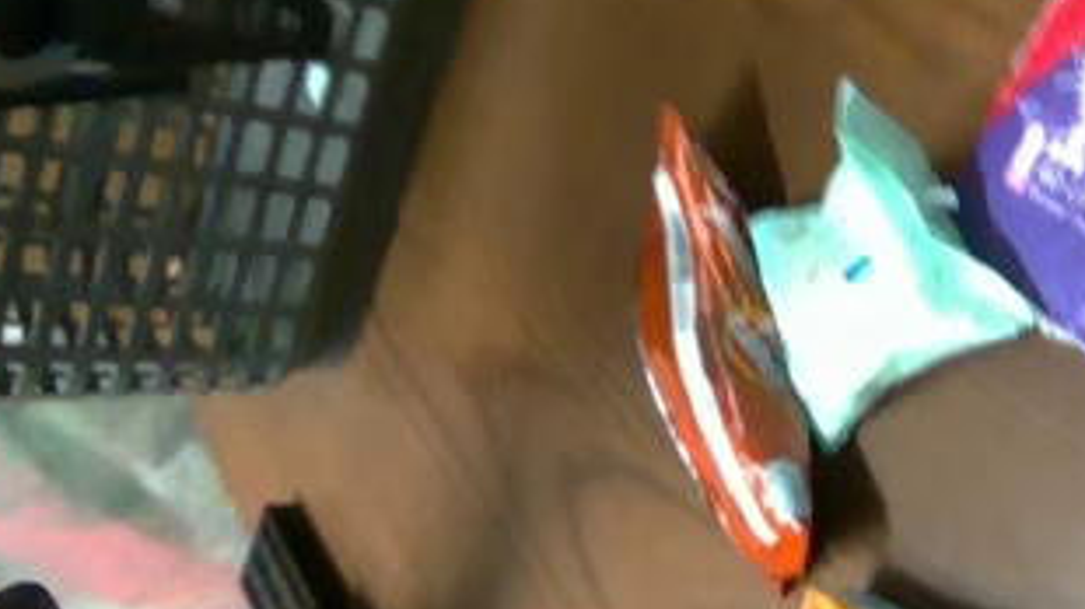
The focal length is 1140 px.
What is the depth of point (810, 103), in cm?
41.4
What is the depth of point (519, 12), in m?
0.588
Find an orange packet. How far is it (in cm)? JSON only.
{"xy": [712, 348], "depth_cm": 39.3}
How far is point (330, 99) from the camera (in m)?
0.605
